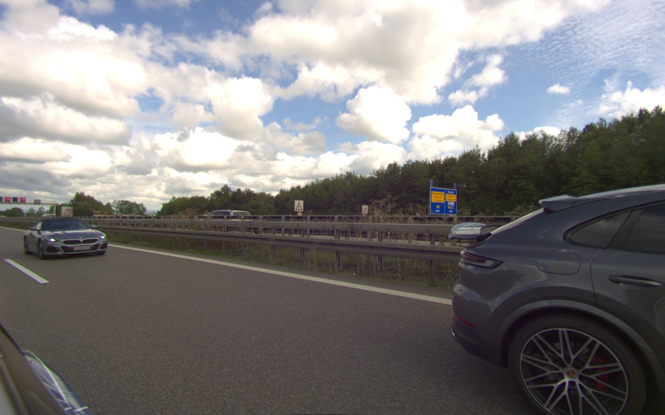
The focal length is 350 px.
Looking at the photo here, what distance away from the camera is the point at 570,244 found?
2328mm

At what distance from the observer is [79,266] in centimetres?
988

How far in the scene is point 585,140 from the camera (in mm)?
59283

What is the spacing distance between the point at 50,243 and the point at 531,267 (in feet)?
52.7

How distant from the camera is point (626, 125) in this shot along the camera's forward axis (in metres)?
56.0

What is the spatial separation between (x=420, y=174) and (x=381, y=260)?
67.8 meters

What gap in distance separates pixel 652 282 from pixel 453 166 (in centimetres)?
7111

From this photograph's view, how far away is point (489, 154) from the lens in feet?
228

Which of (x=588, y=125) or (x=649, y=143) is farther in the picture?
(x=588, y=125)

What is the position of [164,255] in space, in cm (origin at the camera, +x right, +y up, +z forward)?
(-574, -167, 1221)

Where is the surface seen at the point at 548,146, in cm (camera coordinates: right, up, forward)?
(4263, 1130, 6671)

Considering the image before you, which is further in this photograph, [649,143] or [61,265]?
[649,143]

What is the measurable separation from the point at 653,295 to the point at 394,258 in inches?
266

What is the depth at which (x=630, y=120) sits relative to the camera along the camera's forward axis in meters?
55.6

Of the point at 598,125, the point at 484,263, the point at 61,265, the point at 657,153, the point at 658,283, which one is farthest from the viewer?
the point at 598,125

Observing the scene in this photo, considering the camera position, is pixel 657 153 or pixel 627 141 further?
pixel 627 141

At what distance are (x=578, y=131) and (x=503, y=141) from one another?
41.9ft

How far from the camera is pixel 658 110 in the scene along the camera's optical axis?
54175 millimetres

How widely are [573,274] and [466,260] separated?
2.25 feet

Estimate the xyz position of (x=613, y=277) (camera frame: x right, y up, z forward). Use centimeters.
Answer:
(176, -43, 213)

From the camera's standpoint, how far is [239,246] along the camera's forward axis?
1287 centimetres

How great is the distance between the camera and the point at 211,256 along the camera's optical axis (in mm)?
12150

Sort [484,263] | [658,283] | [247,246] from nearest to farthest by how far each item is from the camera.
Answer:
1. [658,283]
2. [484,263]
3. [247,246]
